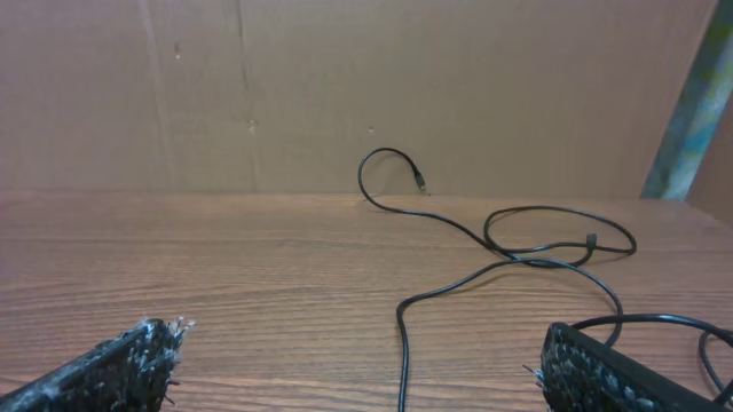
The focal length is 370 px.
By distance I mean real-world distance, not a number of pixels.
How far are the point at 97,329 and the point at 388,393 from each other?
27.9cm

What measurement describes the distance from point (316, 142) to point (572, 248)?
1.330 ft

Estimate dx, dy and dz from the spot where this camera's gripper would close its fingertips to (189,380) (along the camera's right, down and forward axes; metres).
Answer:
(-0.141, 0.108, 0.204)

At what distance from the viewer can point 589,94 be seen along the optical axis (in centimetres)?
56.8

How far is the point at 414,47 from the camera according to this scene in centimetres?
54.7

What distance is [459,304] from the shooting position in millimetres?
387

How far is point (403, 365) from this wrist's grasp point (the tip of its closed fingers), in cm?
24.1

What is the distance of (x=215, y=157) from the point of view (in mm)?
622

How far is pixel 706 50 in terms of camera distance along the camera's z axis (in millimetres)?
547

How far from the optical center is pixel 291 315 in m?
0.369

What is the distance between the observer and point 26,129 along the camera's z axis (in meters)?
0.605

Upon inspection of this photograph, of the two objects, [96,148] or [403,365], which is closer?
[403,365]

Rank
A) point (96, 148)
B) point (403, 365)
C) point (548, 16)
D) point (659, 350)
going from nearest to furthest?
1. point (403, 365)
2. point (659, 350)
3. point (548, 16)
4. point (96, 148)

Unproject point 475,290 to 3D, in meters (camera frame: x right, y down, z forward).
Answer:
(0.124, 0.094, 0.409)

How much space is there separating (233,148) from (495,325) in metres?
0.477

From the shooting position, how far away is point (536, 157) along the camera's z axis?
61.3 centimetres

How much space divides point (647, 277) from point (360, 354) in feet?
1.172

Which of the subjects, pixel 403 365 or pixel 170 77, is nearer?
pixel 403 365

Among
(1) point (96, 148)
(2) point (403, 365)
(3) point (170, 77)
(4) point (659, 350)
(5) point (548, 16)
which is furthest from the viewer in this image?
(1) point (96, 148)

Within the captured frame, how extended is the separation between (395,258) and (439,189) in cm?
21.9

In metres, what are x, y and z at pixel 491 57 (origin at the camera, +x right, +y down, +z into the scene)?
(0.191, -0.218, 0.550)

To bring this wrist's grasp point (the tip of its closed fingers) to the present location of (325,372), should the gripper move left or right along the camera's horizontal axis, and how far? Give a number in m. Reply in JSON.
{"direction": "left", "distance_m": 0.031}

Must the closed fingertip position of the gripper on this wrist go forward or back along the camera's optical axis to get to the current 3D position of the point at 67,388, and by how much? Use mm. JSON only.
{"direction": "back", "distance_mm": 34}

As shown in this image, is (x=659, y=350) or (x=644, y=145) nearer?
(x=659, y=350)

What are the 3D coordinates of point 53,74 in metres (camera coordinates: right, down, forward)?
(-0.479, -0.200, 0.569)

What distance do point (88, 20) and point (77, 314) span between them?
43.2 centimetres

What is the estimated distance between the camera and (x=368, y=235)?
0.513 metres
